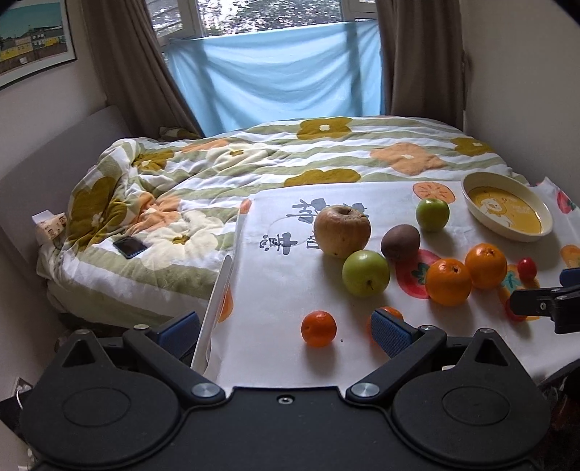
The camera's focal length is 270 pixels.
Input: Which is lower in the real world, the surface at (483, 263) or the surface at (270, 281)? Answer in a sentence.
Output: The surface at (270, 281) is lower.
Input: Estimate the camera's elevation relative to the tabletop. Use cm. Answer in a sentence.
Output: The camera is at 26.1 cm.
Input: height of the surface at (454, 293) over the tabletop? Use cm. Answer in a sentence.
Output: It's 3.2 cm up.
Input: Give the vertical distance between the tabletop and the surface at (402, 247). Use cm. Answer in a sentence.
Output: It's 2.7 cm up.
